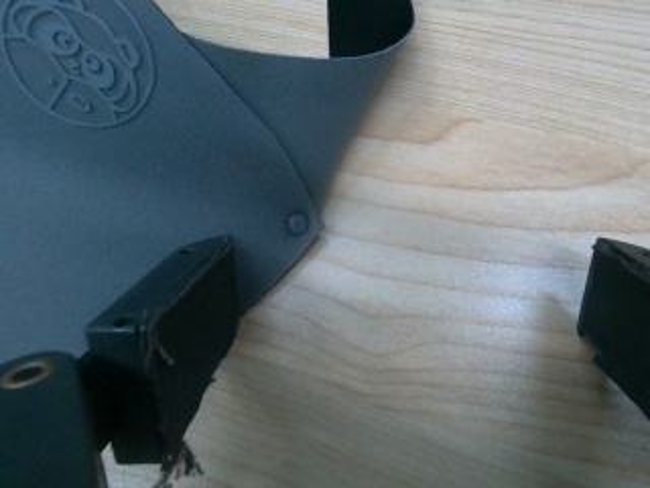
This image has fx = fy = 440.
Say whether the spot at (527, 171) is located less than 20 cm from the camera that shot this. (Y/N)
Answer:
Y
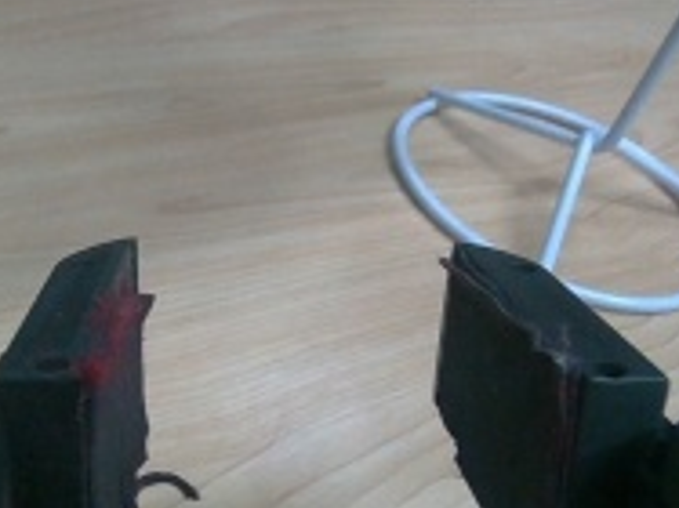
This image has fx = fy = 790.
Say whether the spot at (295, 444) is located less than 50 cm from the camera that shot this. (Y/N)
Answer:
Y
